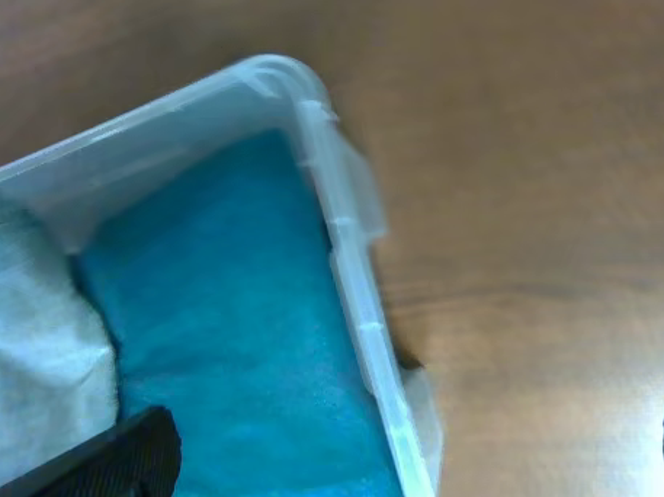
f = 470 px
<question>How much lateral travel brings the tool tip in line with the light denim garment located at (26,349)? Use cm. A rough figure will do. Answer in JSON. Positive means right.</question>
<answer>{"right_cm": -24}</answer>
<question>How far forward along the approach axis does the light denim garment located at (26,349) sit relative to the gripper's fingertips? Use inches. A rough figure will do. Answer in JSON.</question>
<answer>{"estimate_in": 7}</answer>
